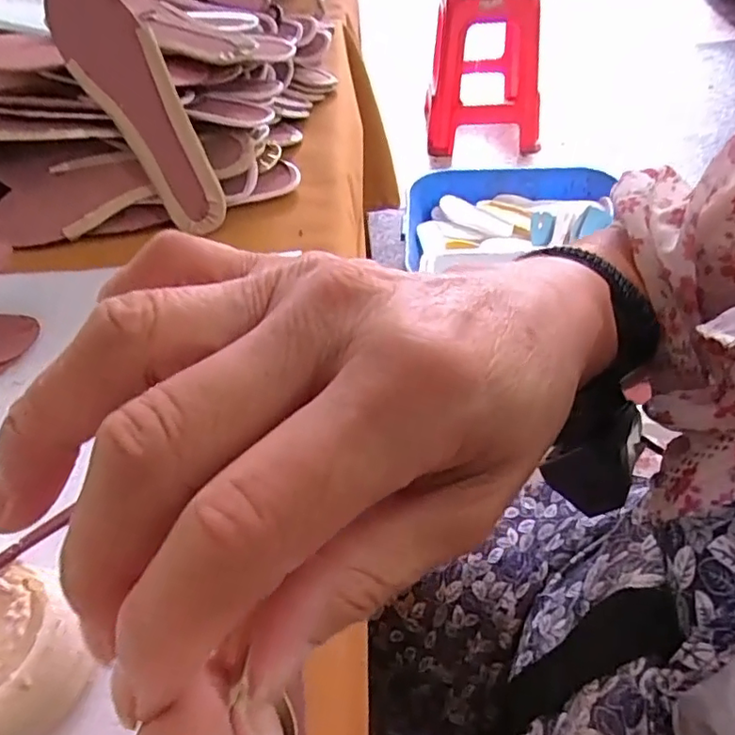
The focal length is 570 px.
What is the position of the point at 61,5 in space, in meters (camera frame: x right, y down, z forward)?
(-0.248, -0.296, 0.486)

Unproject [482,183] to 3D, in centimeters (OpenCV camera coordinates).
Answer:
(28.1, -44.4, 137.2)

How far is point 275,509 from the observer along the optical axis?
8.6cm

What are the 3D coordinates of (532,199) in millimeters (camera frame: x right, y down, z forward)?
(412, -416, 1398)

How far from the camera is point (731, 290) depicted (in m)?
0.231

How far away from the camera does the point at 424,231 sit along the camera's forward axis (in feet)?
4.381

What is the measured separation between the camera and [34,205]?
53.5cm

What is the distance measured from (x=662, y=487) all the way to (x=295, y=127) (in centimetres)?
52.2

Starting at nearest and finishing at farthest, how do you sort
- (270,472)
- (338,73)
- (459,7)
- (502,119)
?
(270,472)
(338,73)
(459,7)
(502,119)

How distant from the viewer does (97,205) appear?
533mm

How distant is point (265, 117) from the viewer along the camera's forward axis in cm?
52.2

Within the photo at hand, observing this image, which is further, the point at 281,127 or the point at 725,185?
the point at 281,127

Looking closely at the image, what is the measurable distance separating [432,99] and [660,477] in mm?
1473

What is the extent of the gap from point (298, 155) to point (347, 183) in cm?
6.4

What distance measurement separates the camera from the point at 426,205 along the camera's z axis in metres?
1.431

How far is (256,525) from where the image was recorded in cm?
8.5

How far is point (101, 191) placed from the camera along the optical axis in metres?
0.532

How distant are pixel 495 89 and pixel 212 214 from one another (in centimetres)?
137.4

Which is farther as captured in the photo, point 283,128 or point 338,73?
point 338,73

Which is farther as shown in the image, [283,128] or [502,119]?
[502,119]

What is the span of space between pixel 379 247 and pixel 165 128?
3.374 ft

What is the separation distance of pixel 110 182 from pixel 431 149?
4.139 feet

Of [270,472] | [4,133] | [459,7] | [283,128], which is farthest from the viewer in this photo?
[459,7]
